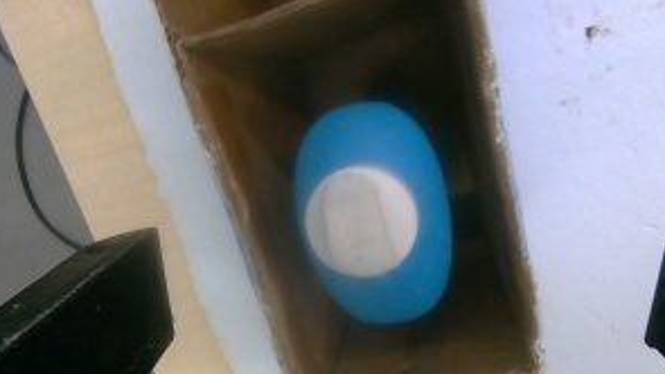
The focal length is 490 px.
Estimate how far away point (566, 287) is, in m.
0.336
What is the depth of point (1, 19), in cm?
34.8
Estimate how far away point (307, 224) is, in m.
0.143
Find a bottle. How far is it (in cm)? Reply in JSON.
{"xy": [373, 224], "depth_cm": 13.8}
